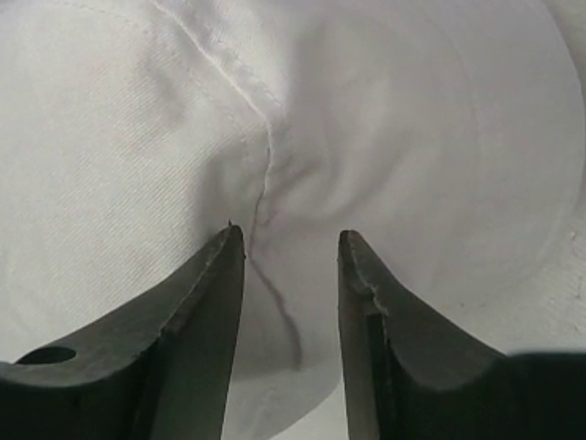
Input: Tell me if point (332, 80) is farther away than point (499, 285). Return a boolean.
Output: False
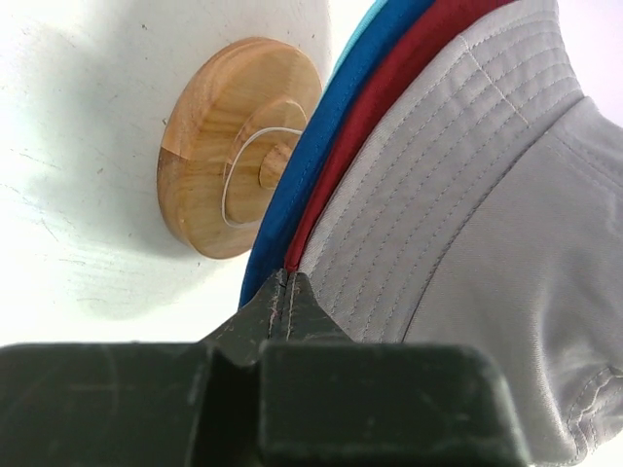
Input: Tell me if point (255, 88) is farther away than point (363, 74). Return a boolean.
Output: True
